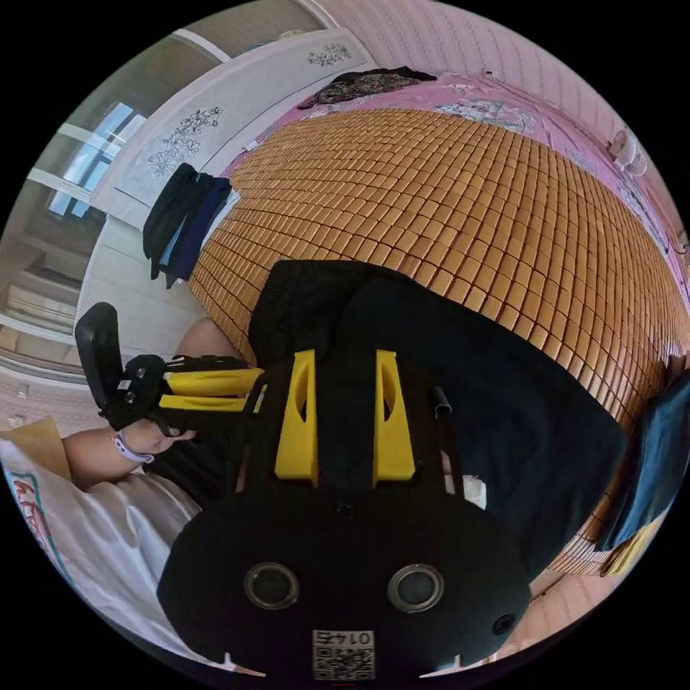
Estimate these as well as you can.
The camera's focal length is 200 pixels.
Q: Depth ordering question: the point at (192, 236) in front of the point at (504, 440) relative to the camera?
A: No
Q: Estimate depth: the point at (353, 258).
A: 28.8 cm
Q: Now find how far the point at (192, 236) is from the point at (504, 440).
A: 79.9 cm
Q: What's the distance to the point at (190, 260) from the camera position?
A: 47.3 cm
